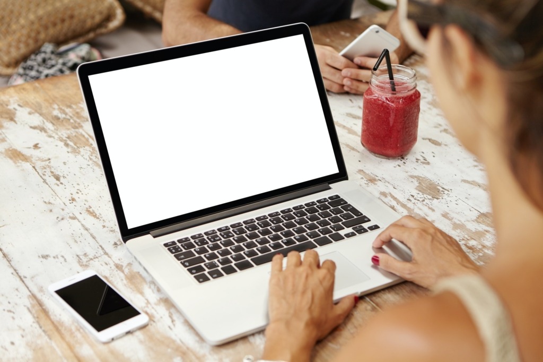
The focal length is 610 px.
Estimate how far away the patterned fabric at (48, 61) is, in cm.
206.1
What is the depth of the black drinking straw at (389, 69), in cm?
108.8
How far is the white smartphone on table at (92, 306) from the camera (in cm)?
77.4
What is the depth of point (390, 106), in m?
1.108
